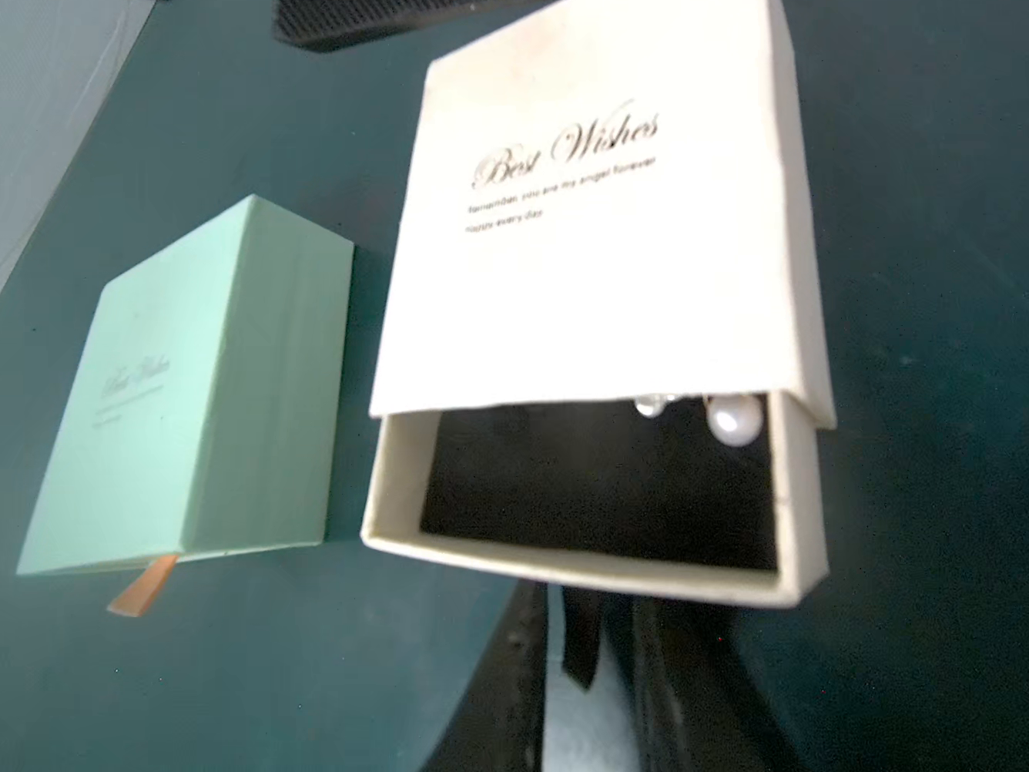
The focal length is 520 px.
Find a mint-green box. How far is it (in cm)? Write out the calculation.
Location: (203, 381)
Endpoints: (170, 555), (204, 222)
Apparent span = √((204 - 170)² + (555 - 222)²) = 335 px
Physical span ≈ 9.5 cm
Depth = focal length × physical span / apparent span = 520 × 9.5 / 335 = 14.7 cm
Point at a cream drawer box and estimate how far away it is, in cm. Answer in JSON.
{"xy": [596, 236], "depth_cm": 9.0}
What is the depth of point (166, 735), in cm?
15.7
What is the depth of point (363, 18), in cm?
10.3
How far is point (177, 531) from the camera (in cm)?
12.3
